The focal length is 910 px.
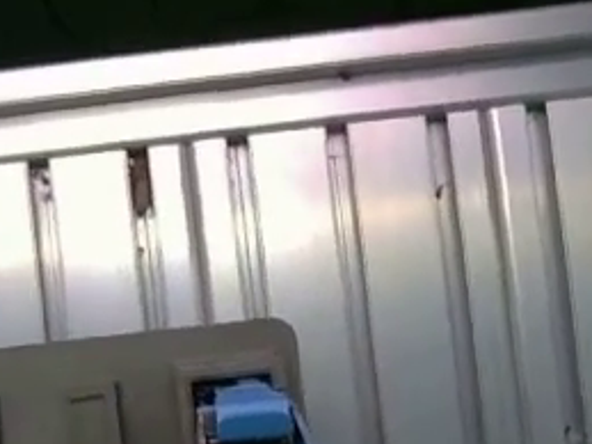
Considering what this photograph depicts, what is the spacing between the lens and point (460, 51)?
1.247 ft

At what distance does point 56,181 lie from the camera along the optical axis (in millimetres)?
357

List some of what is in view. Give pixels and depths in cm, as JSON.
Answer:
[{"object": "holder block", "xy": [24, 419], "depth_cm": 33.4}]

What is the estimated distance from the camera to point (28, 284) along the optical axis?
0.350 metres

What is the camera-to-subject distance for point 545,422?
1.203ft

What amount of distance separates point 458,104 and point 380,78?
0.106ft

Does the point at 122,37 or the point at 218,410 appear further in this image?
the point at 122,37

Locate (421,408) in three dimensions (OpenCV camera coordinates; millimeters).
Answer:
(49, 74, 361)

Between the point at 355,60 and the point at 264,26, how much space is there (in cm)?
83.5

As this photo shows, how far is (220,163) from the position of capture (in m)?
0.366

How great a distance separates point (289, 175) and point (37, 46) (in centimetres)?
87.2

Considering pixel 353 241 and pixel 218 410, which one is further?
pixel 353 241

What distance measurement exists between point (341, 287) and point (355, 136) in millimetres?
60

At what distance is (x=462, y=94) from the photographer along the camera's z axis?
0.378 metres

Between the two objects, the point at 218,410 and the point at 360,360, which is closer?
the point at 218,410

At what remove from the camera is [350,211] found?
0.372 meters

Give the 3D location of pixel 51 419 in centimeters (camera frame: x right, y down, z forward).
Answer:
(-9.4, 7.6, 33.5)

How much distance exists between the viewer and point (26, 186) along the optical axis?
0.355 meters
